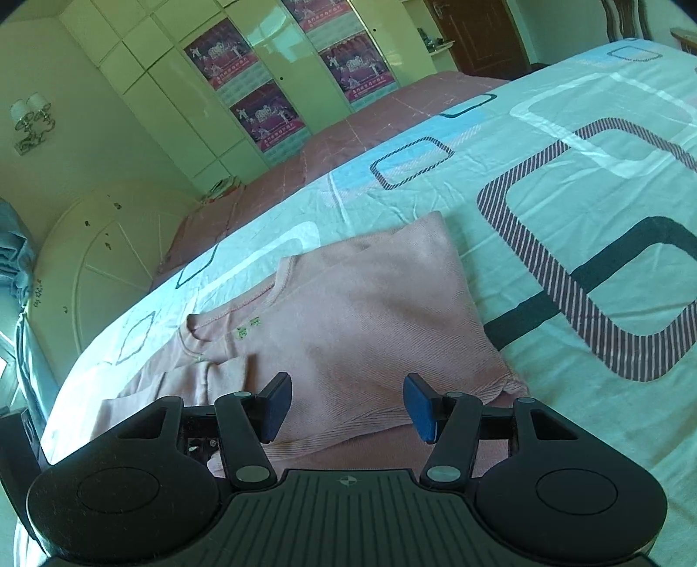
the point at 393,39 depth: 1780 mm.
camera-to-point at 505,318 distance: 209 mm.
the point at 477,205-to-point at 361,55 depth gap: 1554 mm.
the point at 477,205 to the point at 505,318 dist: 138 mm.
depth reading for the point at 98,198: 1266 mm.
